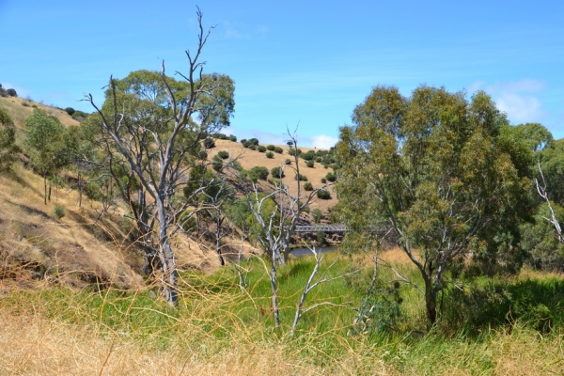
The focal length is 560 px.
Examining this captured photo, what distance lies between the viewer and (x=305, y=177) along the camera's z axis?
7450cm

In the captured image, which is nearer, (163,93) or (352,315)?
(352,315)

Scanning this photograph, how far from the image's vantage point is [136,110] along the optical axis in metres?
25.5

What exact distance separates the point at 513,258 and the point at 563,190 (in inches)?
716

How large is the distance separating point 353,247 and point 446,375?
22.2 feet

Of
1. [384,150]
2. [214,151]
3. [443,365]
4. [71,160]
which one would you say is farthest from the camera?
[214,151]

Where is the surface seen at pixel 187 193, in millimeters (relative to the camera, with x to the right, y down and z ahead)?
(-4833, 264, 28750)

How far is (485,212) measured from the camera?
12852 mm

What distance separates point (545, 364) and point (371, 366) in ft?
7.37

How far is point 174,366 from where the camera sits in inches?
181

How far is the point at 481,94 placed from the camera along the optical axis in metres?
12.5

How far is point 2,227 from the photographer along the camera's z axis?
20.3 metres

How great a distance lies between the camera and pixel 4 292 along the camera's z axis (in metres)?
8.19

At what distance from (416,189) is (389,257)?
9.36 m

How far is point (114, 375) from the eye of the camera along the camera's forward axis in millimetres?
4578

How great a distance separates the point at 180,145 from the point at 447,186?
15.2 meters

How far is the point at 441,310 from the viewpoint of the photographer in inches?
530

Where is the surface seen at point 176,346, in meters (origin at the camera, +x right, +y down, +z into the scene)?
(-1.08, 1.62, 5.75)

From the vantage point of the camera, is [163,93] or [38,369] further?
[163,93]

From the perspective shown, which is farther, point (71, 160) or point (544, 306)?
point (71, 160)

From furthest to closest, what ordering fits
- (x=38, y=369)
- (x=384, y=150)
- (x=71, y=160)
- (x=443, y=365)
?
1. (x=71, y=160)
2. (x=384, y=150)
3. (x=443, y=365)
4. (x=38, y=369)

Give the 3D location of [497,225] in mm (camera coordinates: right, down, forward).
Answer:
(5101, 878, 13289)

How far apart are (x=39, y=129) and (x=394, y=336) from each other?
73.3 ft
